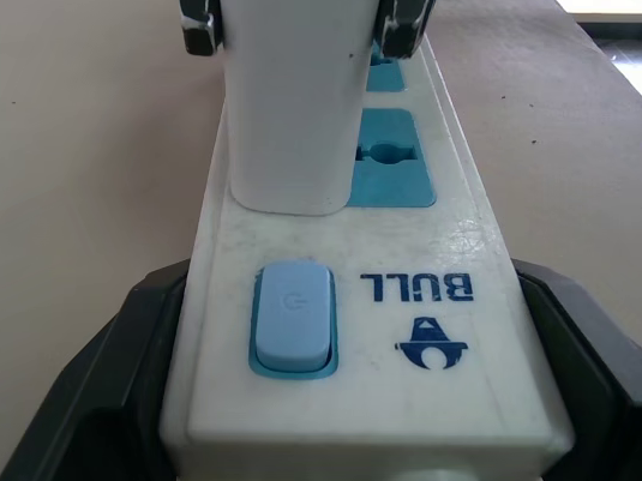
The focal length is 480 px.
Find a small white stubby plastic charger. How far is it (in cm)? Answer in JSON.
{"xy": [420, 433], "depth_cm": 6.5}
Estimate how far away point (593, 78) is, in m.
0.187
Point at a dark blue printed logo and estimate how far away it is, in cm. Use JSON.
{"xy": [429, 335], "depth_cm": 7.5}
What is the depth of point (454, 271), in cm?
8.4
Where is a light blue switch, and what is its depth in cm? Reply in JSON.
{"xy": [292, 335], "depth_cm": 7.1}
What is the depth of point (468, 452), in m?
0.066
